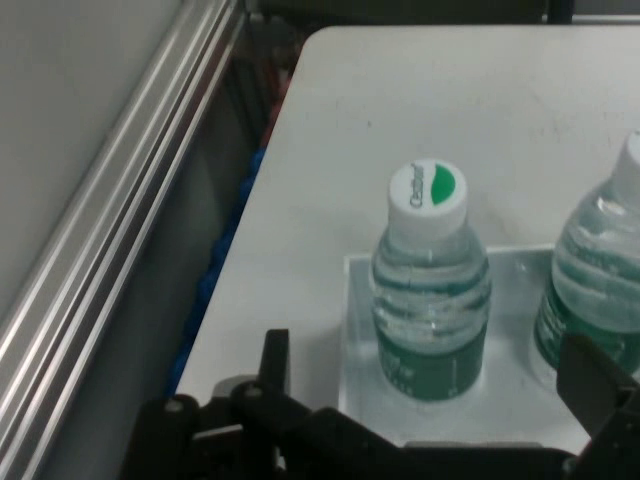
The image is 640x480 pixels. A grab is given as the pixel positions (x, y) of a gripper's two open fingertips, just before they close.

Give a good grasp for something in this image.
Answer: [[361, 248], [494, 243]]

